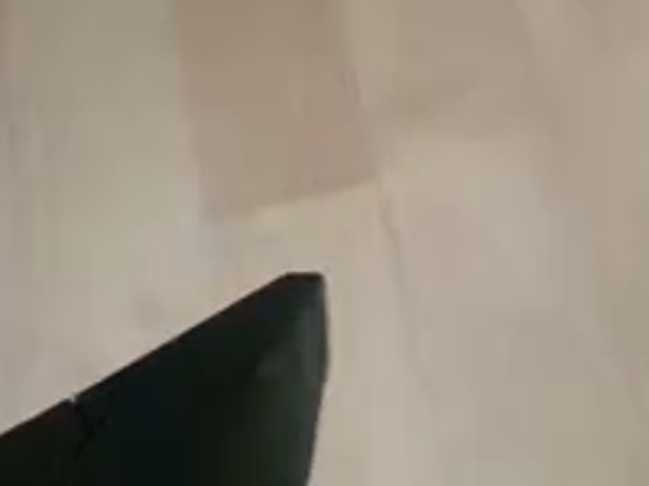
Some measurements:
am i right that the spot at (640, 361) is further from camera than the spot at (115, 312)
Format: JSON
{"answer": false}
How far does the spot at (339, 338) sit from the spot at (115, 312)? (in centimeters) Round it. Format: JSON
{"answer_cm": 6}
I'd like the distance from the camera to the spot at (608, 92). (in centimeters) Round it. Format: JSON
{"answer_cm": 26}
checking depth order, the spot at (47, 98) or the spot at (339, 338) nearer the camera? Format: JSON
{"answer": "spot at (339, 338)"}
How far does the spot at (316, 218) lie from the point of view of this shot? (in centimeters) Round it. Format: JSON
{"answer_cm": 27}
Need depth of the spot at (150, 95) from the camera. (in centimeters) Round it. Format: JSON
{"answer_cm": 29}
